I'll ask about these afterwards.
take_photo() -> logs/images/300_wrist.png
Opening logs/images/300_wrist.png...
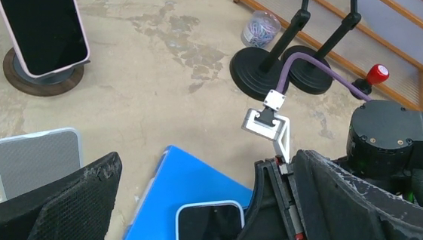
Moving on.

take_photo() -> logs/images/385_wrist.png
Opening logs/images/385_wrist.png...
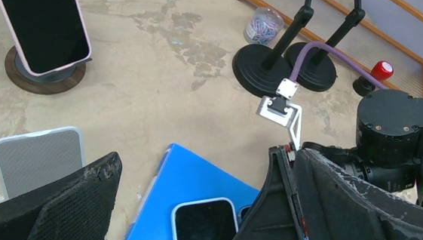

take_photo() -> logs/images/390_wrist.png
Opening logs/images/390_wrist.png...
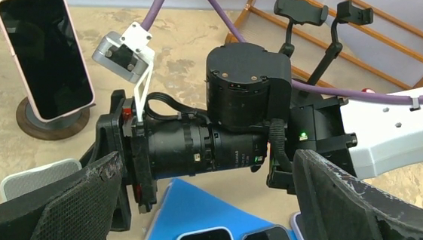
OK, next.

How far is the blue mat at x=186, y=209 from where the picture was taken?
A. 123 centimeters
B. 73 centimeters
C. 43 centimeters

C

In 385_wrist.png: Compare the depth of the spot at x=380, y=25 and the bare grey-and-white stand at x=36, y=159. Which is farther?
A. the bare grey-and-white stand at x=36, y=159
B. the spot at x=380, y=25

B

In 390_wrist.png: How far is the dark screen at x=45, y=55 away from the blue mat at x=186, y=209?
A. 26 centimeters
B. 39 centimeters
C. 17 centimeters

A

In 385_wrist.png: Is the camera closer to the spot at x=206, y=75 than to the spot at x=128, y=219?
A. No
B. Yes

A

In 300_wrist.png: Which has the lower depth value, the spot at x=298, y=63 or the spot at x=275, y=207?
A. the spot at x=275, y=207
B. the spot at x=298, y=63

A

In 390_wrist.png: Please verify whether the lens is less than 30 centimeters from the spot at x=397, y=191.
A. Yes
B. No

B

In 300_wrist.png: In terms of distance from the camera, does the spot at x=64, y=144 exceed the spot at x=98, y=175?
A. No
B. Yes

B

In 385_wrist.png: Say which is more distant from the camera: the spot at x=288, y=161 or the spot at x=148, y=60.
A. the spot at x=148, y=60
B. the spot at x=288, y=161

A

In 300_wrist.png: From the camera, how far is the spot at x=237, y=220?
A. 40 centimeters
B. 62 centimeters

A

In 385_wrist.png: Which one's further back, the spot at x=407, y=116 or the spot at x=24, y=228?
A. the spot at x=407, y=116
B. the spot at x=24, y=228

A

